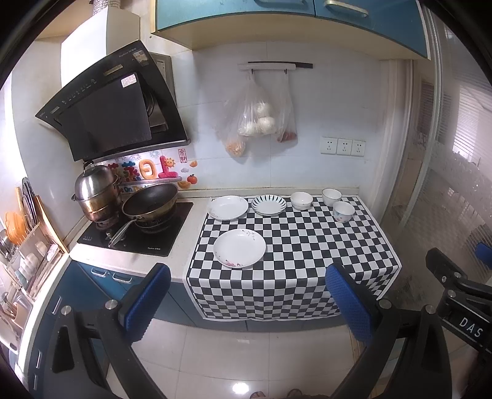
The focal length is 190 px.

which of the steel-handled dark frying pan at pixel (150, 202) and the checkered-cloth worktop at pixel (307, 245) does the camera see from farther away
steel-handled dark frying pan
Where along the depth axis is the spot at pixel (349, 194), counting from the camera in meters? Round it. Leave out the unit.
0.93
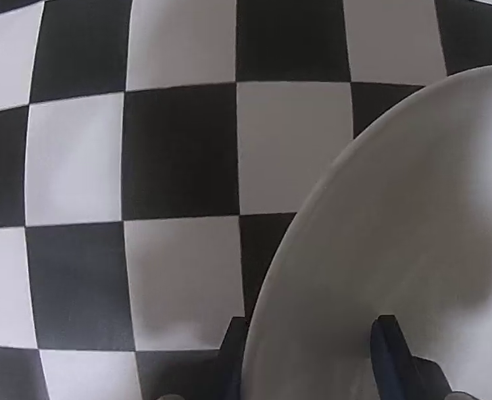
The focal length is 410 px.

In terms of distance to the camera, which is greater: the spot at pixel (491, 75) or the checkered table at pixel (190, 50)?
checkered table at pixel (190, 50)
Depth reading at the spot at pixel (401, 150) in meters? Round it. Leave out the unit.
0.11
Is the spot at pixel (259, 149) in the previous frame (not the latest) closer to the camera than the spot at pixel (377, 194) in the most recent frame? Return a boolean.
false
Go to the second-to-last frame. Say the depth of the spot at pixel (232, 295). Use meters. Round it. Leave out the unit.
0.60
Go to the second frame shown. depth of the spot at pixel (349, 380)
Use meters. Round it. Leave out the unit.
0.12
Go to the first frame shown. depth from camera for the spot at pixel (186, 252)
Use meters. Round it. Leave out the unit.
0.69
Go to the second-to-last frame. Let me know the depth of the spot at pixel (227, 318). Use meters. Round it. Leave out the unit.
0.73
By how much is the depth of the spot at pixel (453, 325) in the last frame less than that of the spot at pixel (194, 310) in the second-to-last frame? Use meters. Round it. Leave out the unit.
0.65
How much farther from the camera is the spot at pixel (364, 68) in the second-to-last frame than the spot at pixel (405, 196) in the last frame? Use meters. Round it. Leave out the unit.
0.43
